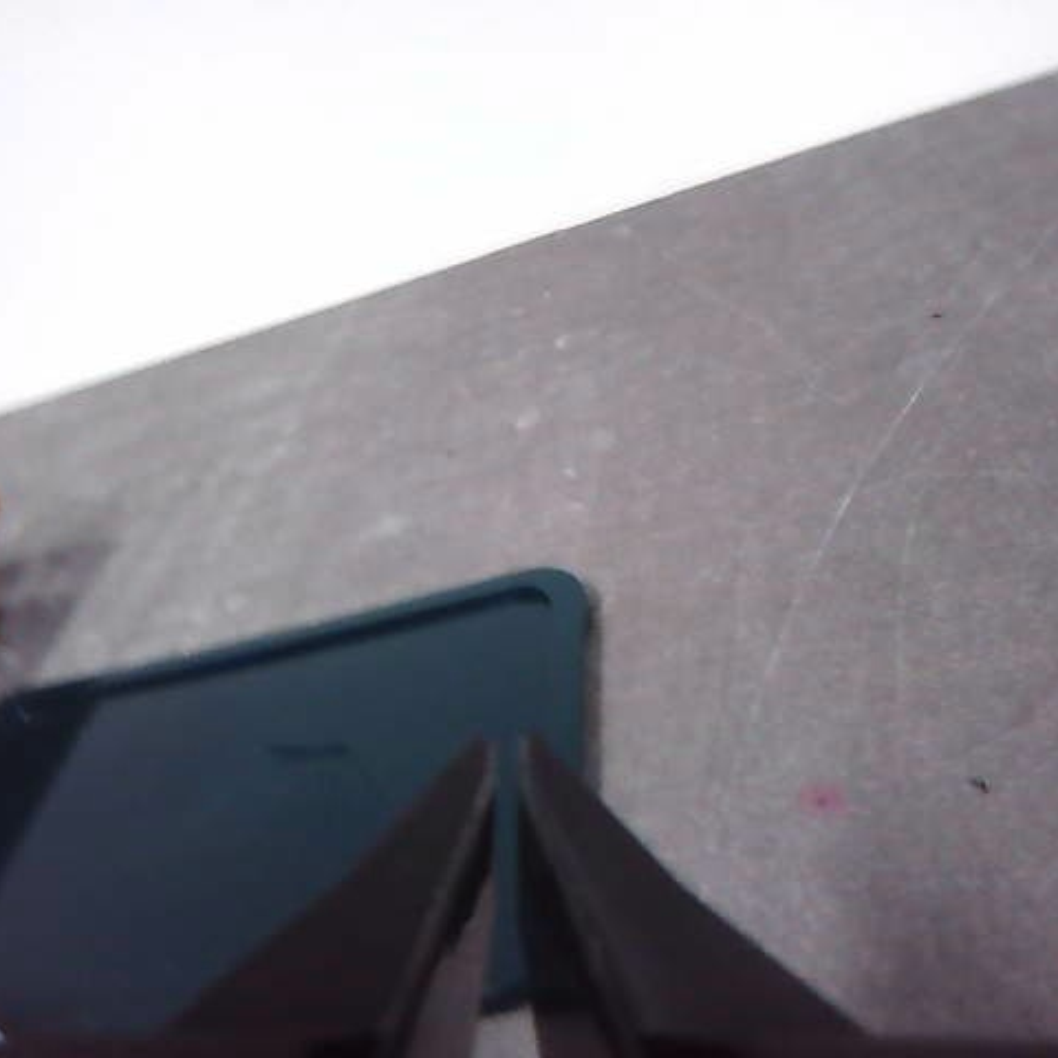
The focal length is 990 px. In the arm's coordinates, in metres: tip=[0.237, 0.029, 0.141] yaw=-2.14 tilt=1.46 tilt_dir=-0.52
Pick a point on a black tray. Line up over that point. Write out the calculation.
Black tray: at (263, 816)
Where the gripper would land: below the image
Offset right in the image ≈ -0.125 m
Offset up in the image ≈ 0.137 m
Image right, in the arm's axes = (cos(yaw), sin(yaw)) = (cos(-2.14), sin(-2.14)) = (-0.539, -0.842)
Image up, in the arm's axes = (-sin(yaw), cos(yaw)) = (0.842, -0.539)
Move = offset right × image right + offset up × image up = -0.125 × (-0.539, -0.842) + 0.137 × (0.842, -0.539) = (0.183, 0.031) m
Goal = tip + move = (0.237, 0.029) + (0.183, 0.031) = (0.420, 0.060) m
Distance to move = √(0.183² + 0.031²) = 0.186 m
Lined up to begin with (within 0.02 m)? 0.186 ≥ 0.02, so no
